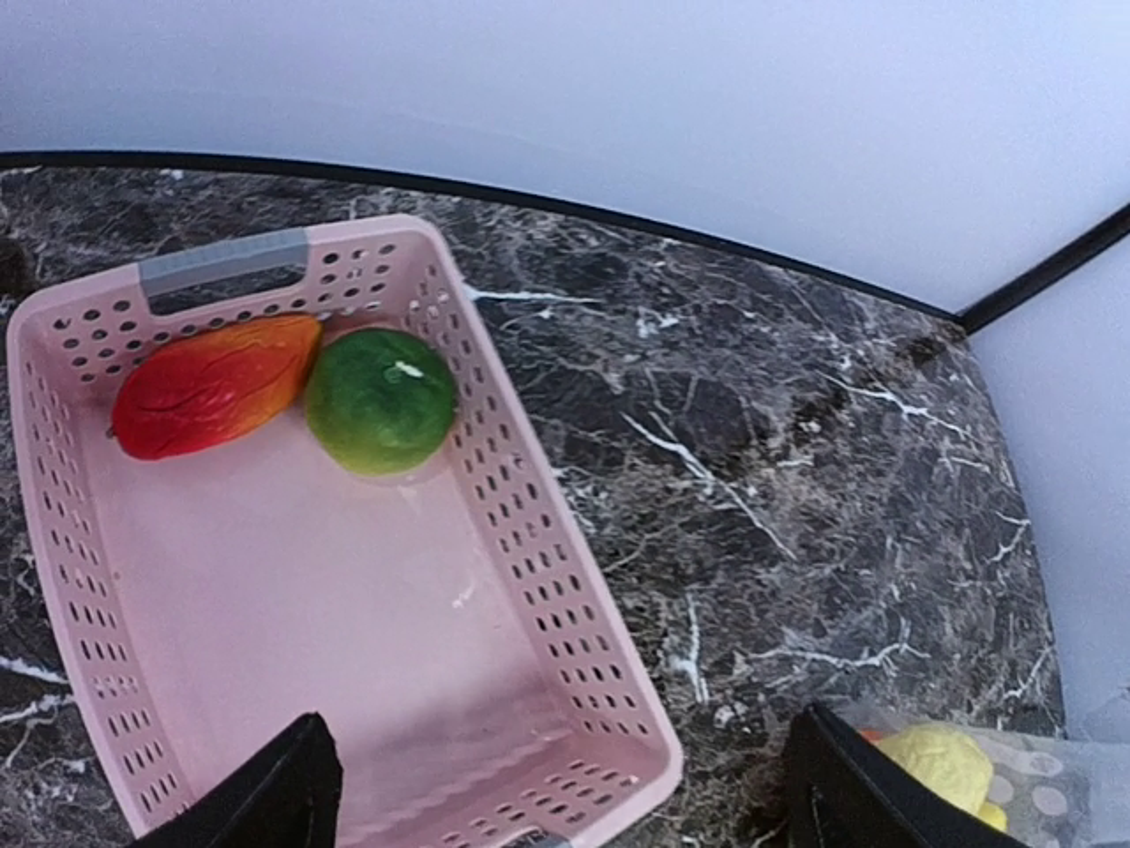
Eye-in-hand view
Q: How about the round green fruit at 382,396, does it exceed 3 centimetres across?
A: Yes
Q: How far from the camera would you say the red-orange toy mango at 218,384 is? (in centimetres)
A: Approx. 24.7 centimetres
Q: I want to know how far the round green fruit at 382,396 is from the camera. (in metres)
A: Approx. 0.269 metres
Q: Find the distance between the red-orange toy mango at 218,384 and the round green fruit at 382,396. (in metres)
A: Approx. 0.078 metres
